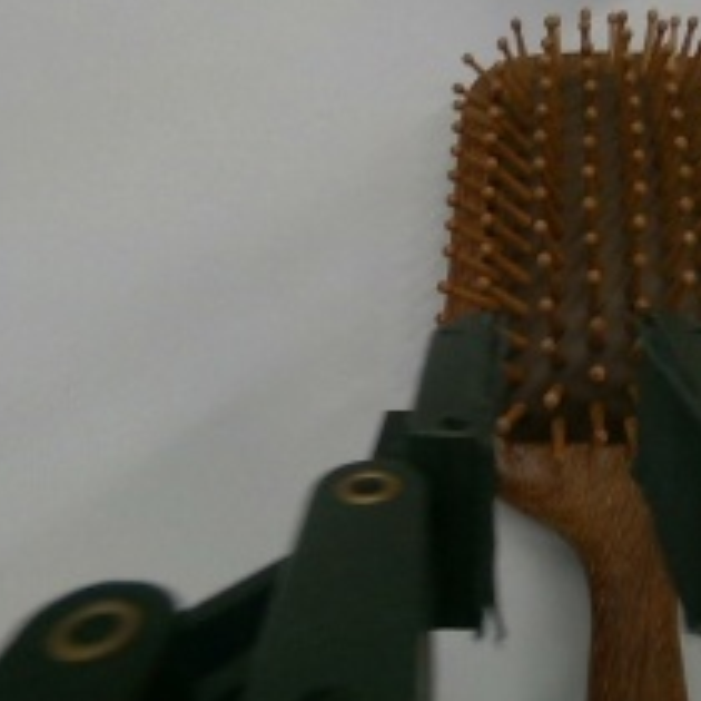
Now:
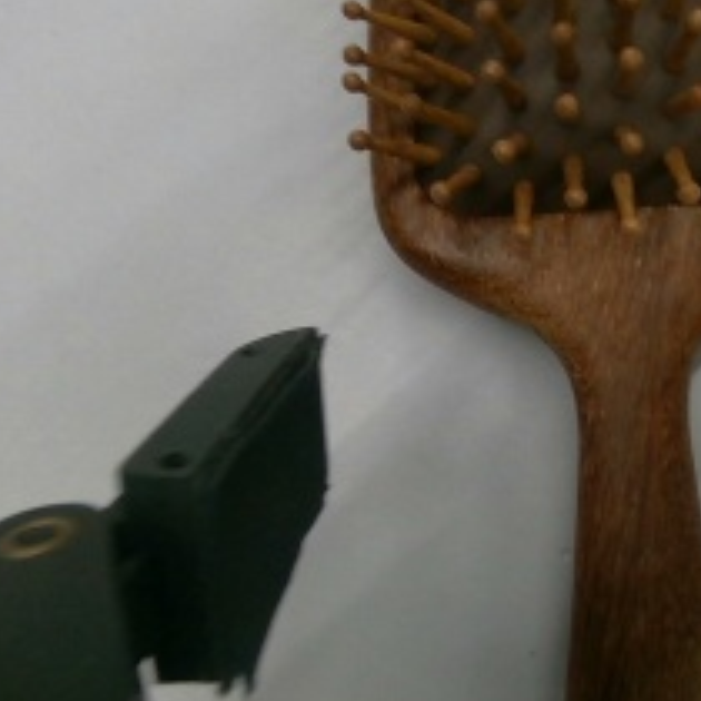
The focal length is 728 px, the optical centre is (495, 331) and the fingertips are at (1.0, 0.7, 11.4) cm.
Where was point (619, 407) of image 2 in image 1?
[624, 598]
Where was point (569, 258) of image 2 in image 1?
[589, 478]
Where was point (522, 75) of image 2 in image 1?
[562, 343]
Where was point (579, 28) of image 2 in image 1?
[604, 312]
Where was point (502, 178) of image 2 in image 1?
[543, 415]
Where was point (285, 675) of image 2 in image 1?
out of view
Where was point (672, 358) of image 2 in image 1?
[664, 563]
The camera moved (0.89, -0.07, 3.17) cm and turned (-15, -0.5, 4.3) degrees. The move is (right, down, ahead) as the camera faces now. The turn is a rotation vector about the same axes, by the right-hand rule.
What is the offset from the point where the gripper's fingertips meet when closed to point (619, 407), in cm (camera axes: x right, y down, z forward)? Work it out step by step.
Same point in image 1: (624, 598)
Lens distortion: small, but the point shifts too little to triangulate reliably
Depth ≈ 9.9 cm
Right of the camera = (x - centre x) · depth / focal length = (619 - 495) · 9.9 / 728 = 1.7 cm
Down from the camera = (y - centre y) · depth / focal length = (407 - 331) · 9.9 / 728 = 1.0 cm
Offset = (right, down, depth) - fingertips = (1.7, 1.0, 9.9) - (1.0, 0.7, 11.4) = (0.7, 0.3, -1.5) cm
If I closed now, would that point be between the fingertips? yes
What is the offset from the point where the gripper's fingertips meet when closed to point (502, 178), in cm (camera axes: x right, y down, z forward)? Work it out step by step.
Same point in image 1: (543, 415)
Lens distortion: small
Without the rotation = (543, 415) rotated by (15, 0.5, -4.3) degrees = (549, 219)
Parallax in x = 549 - 502 = 47 px
Pixels from centre = 549 - 495 = 54 px
Depth = (focal length · move right - pixels from centre · move ahead) / parallax = (728 · 0.89 - 54 · 3.17) / 47 = (647.92 - 171.18) / 47 = 476.74 / 47 = 10.1 cm
Right of the camera = (x - centre x) · depth / focal length = (502 - 495) · 10.1 / 728 = 0.1 cm
Down from the camera = (y - centre y) · depth / focal length = (178 - 331) · 10.1 / 728 = -2.1 cm
Offset = (right, down, depth) - fingertips = (0.1, -2.1, 10.1) - (1.0, 0.7, 11.4) = (-0.9, -2.8, -1.3) cm
If I closed now, would that point be between the fingertips? no
